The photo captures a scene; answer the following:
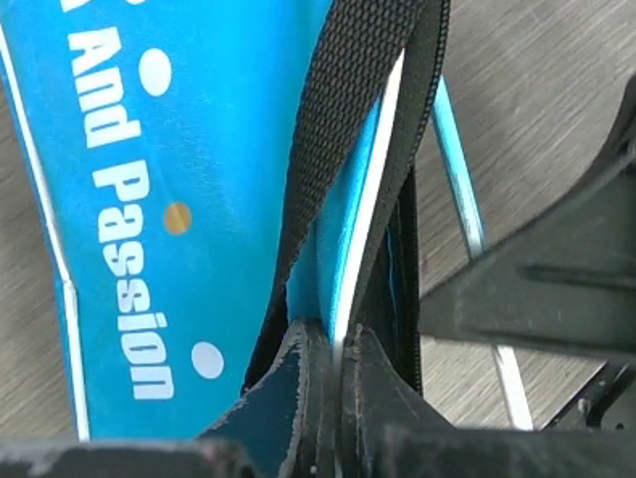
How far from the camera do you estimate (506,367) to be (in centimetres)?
20.3

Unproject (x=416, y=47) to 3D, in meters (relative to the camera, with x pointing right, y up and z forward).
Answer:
(0.022, 0.043, 0.142)

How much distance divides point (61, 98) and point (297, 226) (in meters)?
0.12

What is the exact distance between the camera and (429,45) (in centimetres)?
14.4

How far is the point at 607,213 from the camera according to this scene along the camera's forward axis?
0.18m

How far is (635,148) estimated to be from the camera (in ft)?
0.58

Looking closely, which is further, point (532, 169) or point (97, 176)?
point (532, 169)

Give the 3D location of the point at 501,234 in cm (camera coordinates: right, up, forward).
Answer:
(9.3, 0.2, 31.7)

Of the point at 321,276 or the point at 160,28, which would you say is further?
the point at 160,28

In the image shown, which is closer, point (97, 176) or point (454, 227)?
point (97, 176)

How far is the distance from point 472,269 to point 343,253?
0.244 feet

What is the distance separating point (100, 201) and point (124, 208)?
12 millimetres

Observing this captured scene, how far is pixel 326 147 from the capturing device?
13.8 cm

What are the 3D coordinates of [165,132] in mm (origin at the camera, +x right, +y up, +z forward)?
(-46, 32, 193)

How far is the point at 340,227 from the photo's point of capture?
0.453ft

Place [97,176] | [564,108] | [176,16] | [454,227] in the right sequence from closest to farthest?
[176,16]
[97,176]
[454,227]
[564,108]

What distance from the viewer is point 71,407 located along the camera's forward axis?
9.51 inches

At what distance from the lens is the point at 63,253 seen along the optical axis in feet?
0.75

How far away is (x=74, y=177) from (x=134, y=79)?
0.145 feet

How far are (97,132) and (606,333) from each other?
172mm

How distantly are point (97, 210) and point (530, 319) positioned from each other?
145 millimetres

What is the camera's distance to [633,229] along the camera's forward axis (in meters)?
0.18

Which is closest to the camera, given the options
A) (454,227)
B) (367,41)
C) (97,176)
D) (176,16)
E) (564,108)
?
(367,41)
